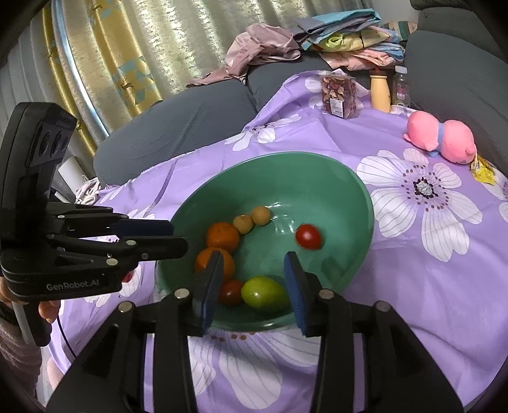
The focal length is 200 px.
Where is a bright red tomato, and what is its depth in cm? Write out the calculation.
Pixel: (307, 235)
Edges: (295, 236), (321, 236)
Size in pixels = 321 - 295 = 26 px
True size ~ 2.8 cm
Depth = focal length * true size / size in pixels = 200 * 2.8 / 26 = 21.5 cm
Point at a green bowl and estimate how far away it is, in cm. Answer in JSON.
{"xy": [302, 187], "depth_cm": 24.0}
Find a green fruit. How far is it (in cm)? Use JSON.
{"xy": [262, 293], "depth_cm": 15.9}
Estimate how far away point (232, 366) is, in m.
0.120
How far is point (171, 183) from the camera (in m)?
0.459
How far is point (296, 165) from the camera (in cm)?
23.2
